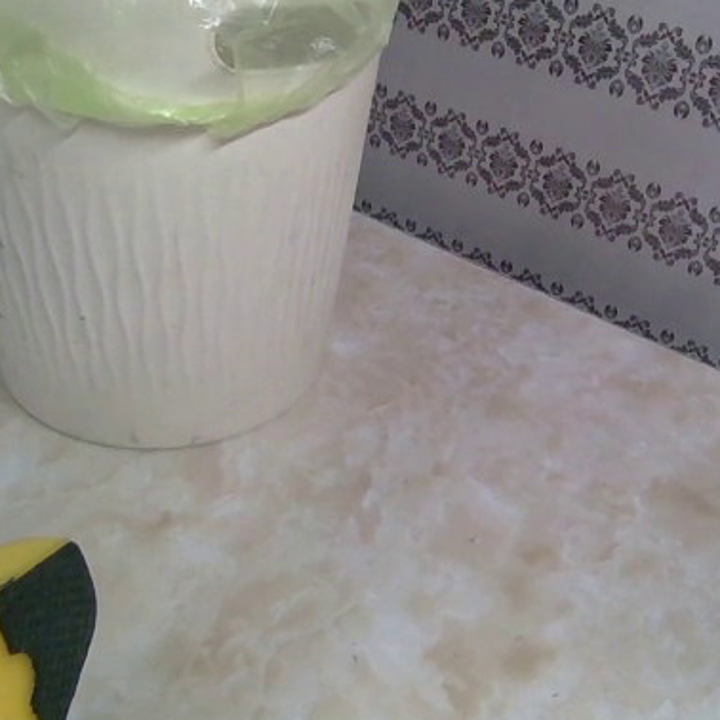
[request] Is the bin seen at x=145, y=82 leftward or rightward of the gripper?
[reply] left
